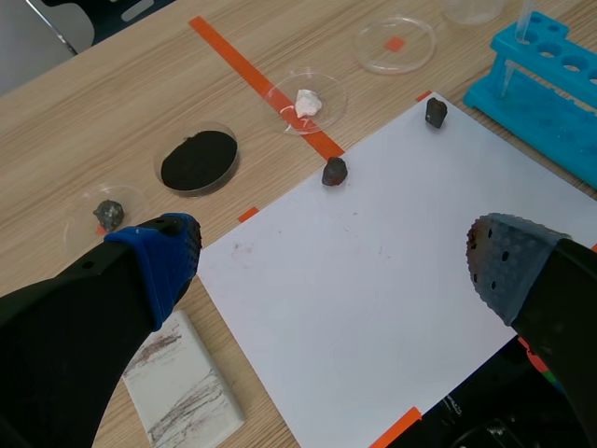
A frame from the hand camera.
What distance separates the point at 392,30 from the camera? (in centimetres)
Around 43.4 cm

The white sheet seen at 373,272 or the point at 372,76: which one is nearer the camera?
The white sheet seen at 373,272

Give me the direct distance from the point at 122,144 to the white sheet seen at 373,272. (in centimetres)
Around 31.4 cm

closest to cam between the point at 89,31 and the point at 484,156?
The point at 484,156

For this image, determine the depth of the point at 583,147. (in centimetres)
Around 30.3 cm

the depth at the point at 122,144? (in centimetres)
Around 41.2 cm

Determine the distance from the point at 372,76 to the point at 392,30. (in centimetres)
Around 8.1 cm

